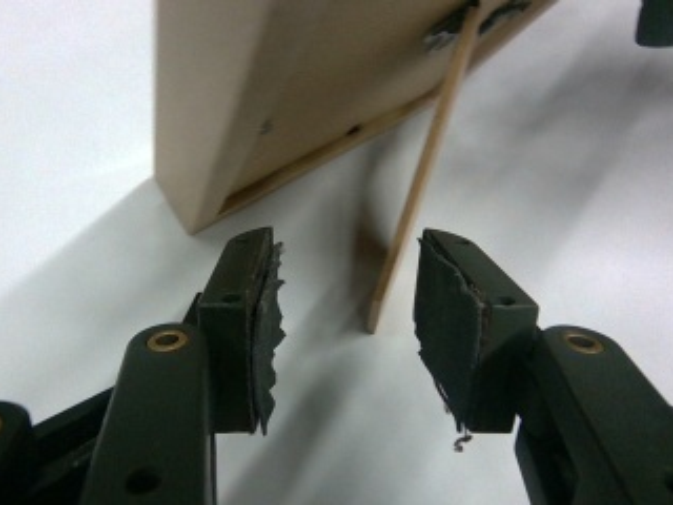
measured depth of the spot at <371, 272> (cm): 15.5
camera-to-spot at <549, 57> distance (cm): 22.7
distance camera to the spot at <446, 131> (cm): 19.3
